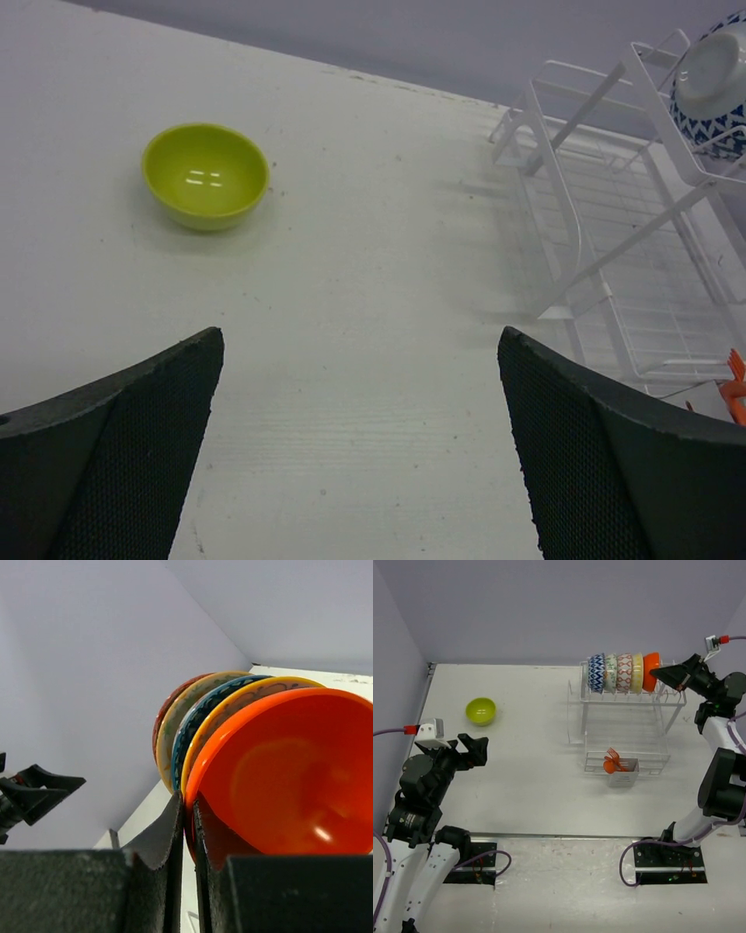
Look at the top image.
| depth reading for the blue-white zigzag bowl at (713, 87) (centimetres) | 34 |
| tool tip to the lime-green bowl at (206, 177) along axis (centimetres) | 30 |
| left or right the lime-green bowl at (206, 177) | left |
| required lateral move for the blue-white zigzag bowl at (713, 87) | right |
